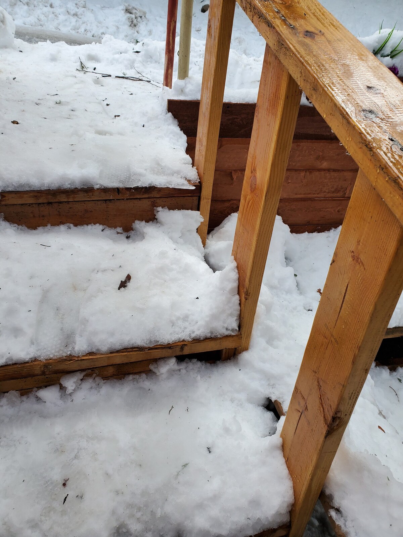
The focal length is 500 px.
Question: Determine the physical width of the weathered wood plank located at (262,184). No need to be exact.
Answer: Approximately 0.1 meters.

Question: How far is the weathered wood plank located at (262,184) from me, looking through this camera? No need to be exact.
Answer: Approximately 1.3 meters.

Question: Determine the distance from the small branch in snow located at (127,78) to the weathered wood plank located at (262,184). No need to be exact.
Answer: Approximately 1.3 meters.

